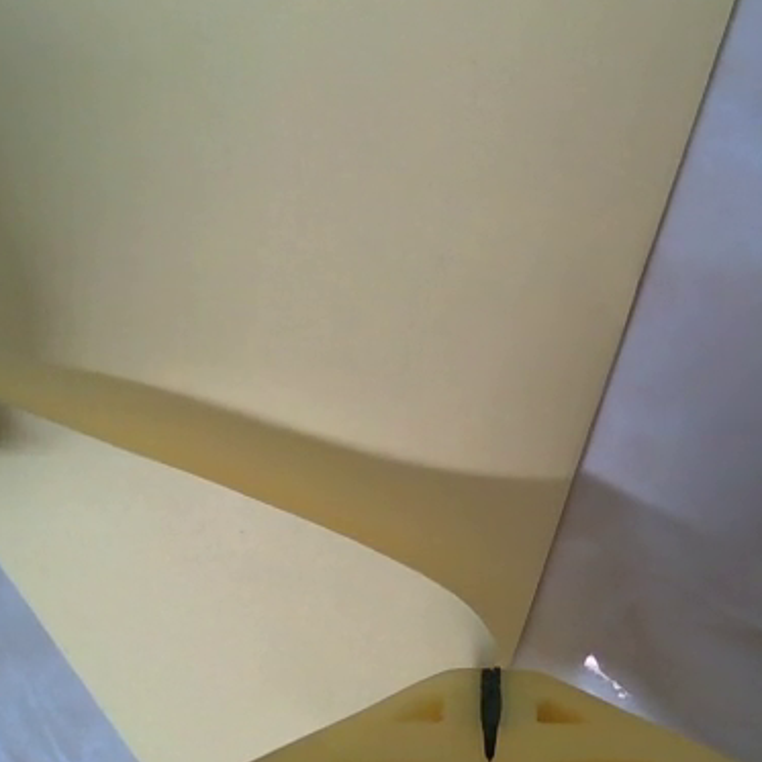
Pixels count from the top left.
Input: At which pixel can you see any paper, and how far away, in m?
Output: 305,199, 0.121m
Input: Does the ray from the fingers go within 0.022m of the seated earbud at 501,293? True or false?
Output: I can't answer that: there isn't a seated earbud in the photo.
